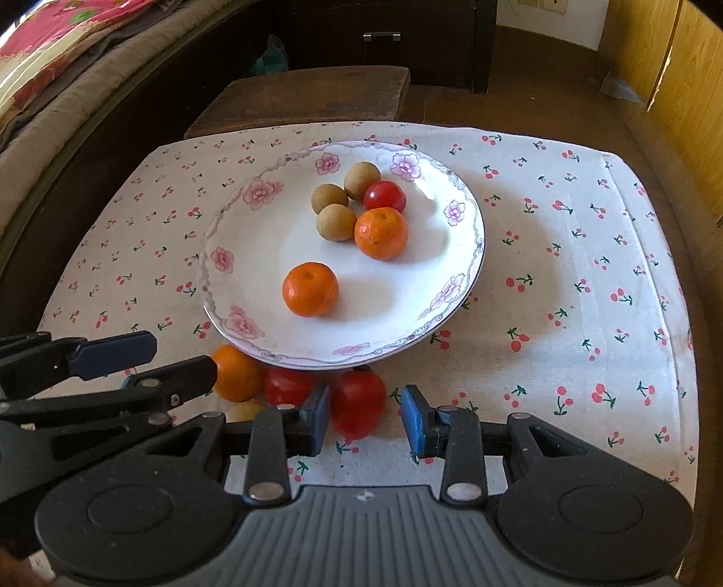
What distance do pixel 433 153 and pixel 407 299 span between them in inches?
6.09

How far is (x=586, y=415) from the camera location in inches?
6.29

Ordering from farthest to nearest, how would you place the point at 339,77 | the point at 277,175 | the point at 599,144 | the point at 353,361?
the point at 599,144, the point at 339,77, the point at 277,175, the point at 353,361

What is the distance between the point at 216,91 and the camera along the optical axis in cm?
50.8

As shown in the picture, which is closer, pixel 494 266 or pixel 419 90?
pixel 494 266

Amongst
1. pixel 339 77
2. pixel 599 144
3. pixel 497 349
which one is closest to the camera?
pixel 497 349

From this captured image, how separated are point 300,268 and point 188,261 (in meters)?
0.122

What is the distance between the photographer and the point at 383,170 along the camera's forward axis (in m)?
0.243

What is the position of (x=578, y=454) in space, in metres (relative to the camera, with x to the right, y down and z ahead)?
(0.051, 0.034, 0.064)

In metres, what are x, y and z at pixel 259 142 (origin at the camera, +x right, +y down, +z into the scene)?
(-0.111, -0.181, 0.312)

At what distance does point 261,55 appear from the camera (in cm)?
60.4

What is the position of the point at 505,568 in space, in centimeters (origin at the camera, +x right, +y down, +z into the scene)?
(2.1, 3.8, 3.7)

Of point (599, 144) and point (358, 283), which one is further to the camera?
point (599, 144)

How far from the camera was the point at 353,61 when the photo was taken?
698mm

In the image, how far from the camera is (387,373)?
18.9 cm

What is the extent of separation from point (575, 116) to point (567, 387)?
908 millimetres

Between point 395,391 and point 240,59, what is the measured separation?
29.62 inches

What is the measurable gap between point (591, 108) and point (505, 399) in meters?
1.044

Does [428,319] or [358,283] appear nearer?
[428,319]

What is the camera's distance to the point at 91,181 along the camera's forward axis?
0.986 ft

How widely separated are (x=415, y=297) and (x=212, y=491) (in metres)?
0.163

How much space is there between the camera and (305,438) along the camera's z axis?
0.091 meters

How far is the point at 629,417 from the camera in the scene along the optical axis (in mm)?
152
